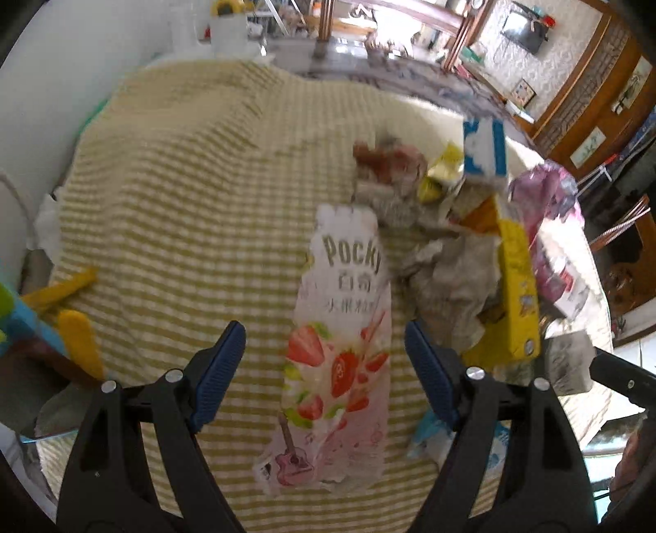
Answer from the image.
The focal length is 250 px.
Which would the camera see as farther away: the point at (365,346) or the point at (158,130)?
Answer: the point at (158,130)
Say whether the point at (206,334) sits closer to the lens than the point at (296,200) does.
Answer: yes
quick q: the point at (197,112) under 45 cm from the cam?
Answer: yes
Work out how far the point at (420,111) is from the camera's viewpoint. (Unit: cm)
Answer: 31.6 cm
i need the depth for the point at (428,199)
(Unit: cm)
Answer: 18.0 cm
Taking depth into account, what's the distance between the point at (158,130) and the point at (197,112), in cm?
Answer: 4.4 cm
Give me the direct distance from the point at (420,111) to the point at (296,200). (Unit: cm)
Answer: 26.5 cm
